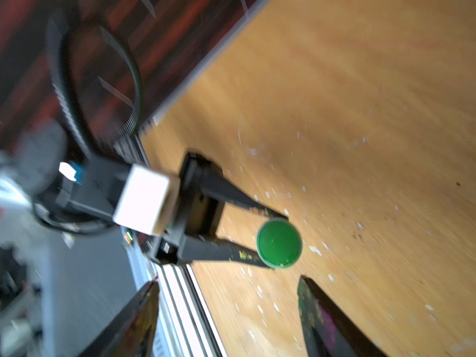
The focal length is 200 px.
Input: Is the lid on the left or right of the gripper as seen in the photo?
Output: right
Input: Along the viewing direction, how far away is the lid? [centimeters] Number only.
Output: 14.1
